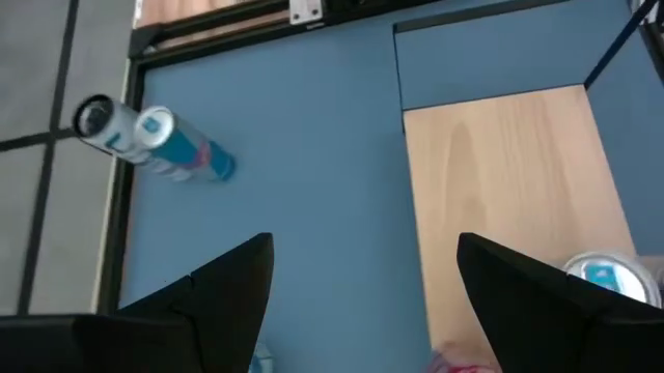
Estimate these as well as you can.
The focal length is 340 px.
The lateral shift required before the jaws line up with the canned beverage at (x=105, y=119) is 10.6 inches to the left.
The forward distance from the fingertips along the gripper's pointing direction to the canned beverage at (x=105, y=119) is 11.0 inches.
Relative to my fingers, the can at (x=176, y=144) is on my left.
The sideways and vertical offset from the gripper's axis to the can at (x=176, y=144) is 7.6 inches to the left and 1.1 inches down.
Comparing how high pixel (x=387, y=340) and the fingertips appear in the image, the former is lower.
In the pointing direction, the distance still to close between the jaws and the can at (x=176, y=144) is 11.1 inches.
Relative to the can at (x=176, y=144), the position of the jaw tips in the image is lower.
